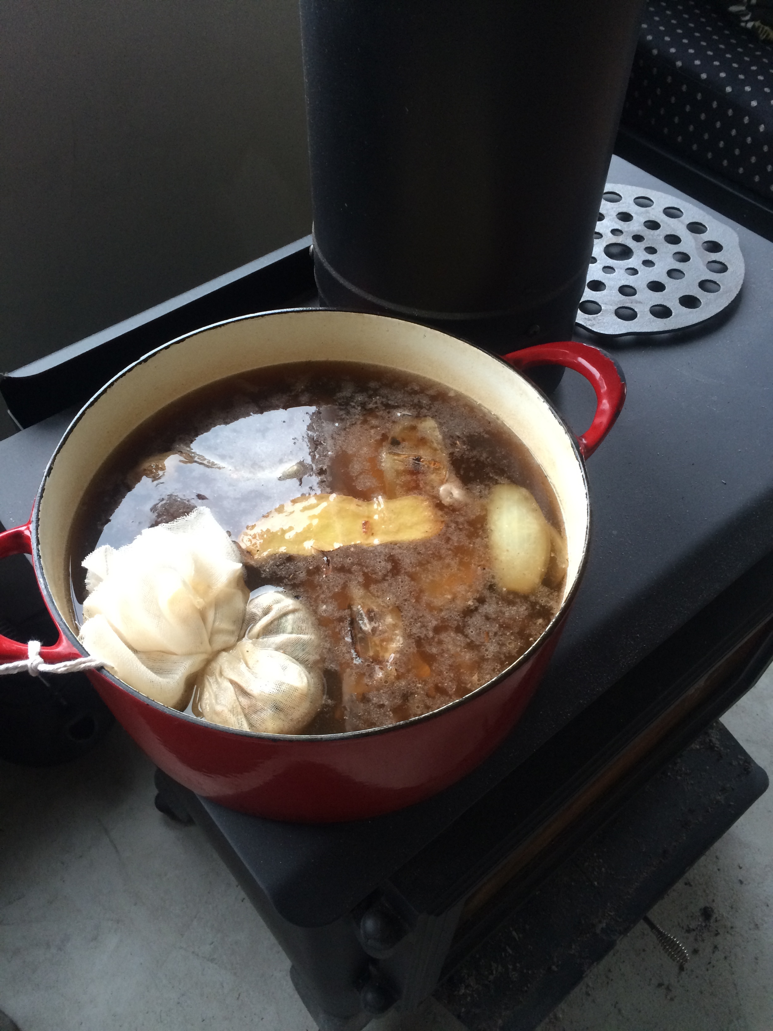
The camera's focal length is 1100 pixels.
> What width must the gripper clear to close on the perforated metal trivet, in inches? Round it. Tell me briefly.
Something like 4 inches.
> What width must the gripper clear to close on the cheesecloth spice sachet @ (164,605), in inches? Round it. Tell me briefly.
Something like 3 inches.
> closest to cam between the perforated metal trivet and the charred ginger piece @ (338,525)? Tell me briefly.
The closer one is the charred ginger piece.
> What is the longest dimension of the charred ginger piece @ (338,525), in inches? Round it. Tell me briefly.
4 inches.
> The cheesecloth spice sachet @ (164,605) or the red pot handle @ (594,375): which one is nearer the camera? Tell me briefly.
The cheesecloth spice sachet sits closer.
